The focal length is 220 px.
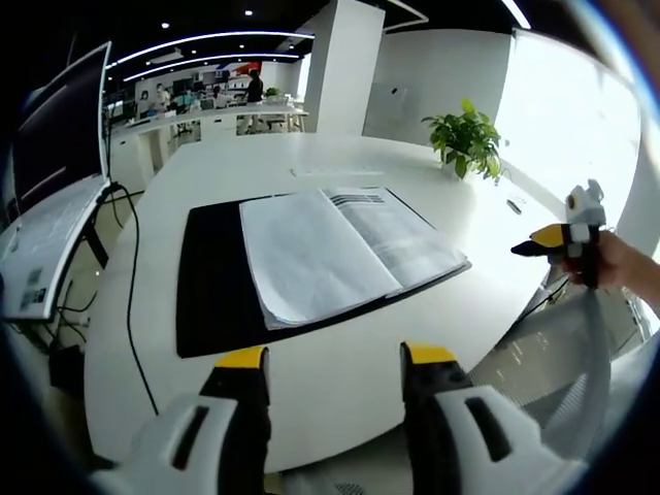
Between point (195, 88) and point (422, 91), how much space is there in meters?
4.873

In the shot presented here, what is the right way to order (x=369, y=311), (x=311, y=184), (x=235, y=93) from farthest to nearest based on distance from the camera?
(x=235, y=93), (x=311, y=184), (x=369, y=311)

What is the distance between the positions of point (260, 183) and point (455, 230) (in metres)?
0.487

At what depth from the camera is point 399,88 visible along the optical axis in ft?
8.388

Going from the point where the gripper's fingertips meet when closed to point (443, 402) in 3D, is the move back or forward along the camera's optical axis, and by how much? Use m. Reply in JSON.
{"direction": "back", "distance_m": 0.062}

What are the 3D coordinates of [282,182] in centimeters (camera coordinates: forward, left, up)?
(52.0, 12.8, 16.5)

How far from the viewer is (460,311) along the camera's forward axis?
0.277 meters

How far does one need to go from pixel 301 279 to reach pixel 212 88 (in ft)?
17.272

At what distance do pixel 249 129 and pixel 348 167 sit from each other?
4108mm

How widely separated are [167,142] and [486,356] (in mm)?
3867

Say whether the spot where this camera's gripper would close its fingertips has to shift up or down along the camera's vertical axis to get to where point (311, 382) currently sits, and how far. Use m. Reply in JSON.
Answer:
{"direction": "down", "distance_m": 0.077}

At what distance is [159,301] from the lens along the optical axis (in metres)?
0.217

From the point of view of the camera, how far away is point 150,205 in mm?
379

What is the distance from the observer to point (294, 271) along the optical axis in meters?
0.294

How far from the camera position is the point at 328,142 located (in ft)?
2.962

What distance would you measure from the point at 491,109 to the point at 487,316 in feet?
8.745

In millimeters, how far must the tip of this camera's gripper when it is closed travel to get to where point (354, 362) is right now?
117

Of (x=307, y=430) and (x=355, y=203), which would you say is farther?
(x=355, y=203)

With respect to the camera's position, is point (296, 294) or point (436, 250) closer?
point (296, 294)

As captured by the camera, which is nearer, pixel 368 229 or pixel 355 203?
pixel 368 229

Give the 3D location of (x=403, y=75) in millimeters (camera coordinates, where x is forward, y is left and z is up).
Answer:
(2465, -1098, 2670)

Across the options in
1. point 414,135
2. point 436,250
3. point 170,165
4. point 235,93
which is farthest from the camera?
point 235,93

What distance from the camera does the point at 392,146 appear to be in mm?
1069

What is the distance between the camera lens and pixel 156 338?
0.586 ft

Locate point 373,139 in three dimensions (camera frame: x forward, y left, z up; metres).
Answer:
(1.154, -0.240, 0.634)

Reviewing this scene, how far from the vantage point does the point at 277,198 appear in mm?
443

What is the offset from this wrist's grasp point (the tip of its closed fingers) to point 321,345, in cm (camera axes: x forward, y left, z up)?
(10.6, 1.6, -5.0)
